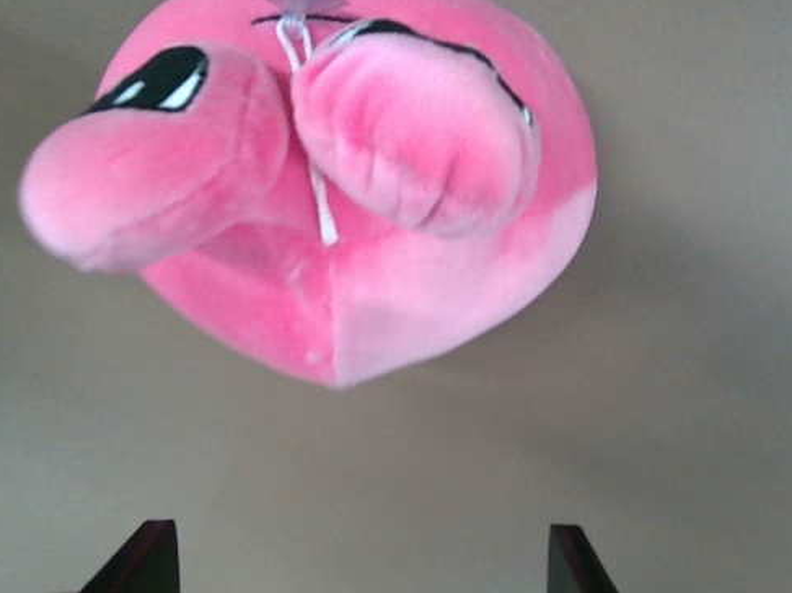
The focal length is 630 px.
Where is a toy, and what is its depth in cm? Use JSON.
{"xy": [333, 153], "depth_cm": 13.1}
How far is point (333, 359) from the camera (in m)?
0.197
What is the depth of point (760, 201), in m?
0.291
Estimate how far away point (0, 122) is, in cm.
31.9
